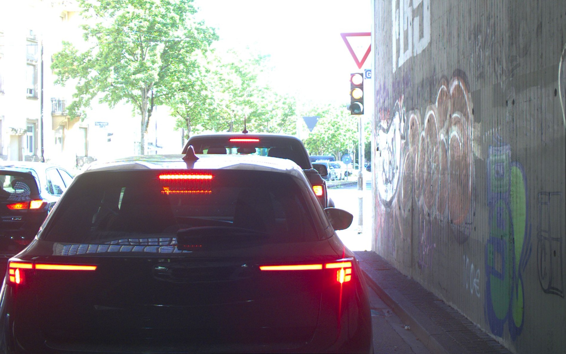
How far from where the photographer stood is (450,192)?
10030mm

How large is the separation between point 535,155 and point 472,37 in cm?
237

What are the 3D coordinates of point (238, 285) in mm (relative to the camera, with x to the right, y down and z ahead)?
(-179, 473, 4287)

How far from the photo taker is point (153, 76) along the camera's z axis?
175 feet

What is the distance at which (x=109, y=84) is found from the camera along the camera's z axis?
5694 cm

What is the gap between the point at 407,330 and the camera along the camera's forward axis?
30.6ft

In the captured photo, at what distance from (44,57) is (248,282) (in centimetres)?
5768

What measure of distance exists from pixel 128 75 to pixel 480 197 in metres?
46.7

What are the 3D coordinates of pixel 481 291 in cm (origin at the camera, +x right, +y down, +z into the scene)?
(173, 101, 870)

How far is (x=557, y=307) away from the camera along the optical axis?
6.42 metres

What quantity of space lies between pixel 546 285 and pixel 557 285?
25cm

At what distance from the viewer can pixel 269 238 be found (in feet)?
15.0

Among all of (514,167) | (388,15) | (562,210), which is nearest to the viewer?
(562,210)

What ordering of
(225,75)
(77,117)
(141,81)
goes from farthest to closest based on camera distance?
(225,75) > (77,117) > (141,81)

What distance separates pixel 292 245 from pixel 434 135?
22.2 ft

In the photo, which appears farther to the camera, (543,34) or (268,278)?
(543,34)

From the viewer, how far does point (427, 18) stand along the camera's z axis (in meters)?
11.4

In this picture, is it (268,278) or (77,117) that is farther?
(77,117)

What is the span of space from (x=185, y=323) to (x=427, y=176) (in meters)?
7.44

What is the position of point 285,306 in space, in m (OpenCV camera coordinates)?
(0.02, 0.58, 4.39)

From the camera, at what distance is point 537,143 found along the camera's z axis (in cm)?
686

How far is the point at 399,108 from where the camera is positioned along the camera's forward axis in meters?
13.7
